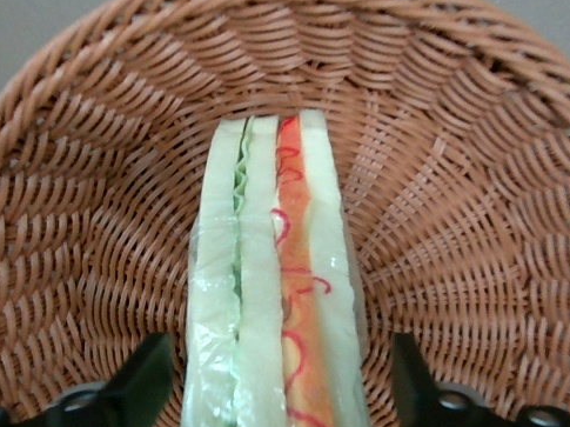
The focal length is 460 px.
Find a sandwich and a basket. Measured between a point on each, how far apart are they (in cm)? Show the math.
Sandwich: pixel (273, 301), depth ≈ 13.7 cm
Basket: pixel (503, 182), depth ≈ 20.8 cm
Difference across the image ≈ 10.6 cm
Depth difference = 20.8 - 13.7 = 7.1 cm
Straight-line distance = √(difference across the image² + depth difference²) = √(10.6² + 7.1²) = 12.8 cm
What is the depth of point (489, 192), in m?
0.212
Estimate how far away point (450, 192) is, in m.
0.214
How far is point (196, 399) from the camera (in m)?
0.125
